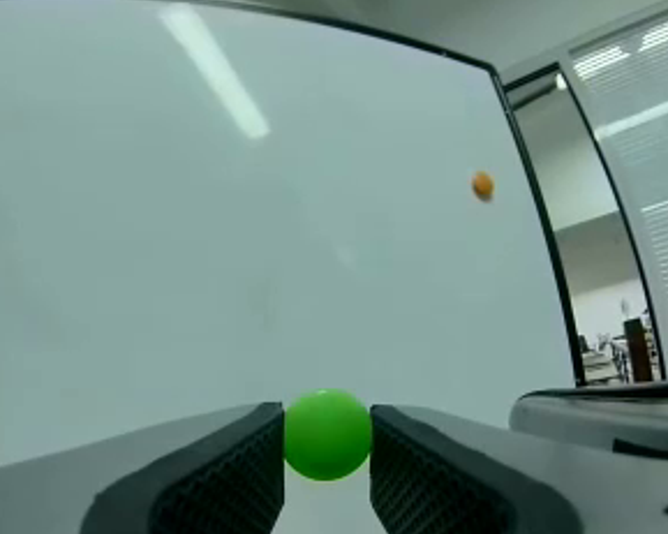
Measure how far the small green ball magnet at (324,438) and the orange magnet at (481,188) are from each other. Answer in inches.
About 14.0 inches.

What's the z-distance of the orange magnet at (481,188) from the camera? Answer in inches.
About 15.1 inches.

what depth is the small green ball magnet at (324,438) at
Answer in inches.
About 4.4 inches.

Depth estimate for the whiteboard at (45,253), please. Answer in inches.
About 8.7 inches.

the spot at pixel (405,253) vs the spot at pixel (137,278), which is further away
The spot at pixel (405,253).

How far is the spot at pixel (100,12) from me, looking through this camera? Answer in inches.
About 11.3 inches.

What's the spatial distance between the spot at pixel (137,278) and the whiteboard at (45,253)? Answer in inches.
About 3.1 inches.

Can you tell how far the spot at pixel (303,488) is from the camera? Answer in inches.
About 9.4 inches.

